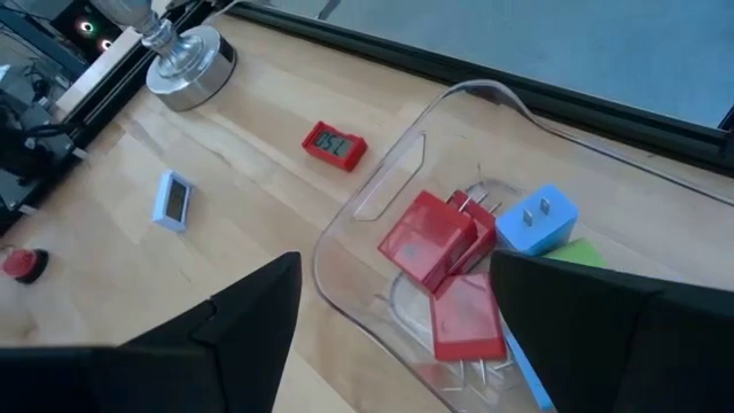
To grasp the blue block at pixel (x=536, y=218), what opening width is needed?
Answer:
51 mm
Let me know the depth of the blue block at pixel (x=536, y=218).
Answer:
235 mm
